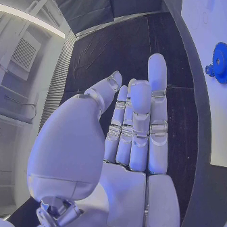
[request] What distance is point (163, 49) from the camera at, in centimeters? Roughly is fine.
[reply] 68 cm
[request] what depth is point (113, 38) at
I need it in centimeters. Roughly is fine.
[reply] 92 cm
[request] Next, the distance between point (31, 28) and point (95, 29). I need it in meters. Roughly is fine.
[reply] 1.67 m
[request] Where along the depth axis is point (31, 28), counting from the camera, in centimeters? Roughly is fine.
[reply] 116 cm
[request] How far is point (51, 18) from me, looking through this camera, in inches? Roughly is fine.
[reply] 67 in
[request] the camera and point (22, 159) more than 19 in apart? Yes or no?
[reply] yes
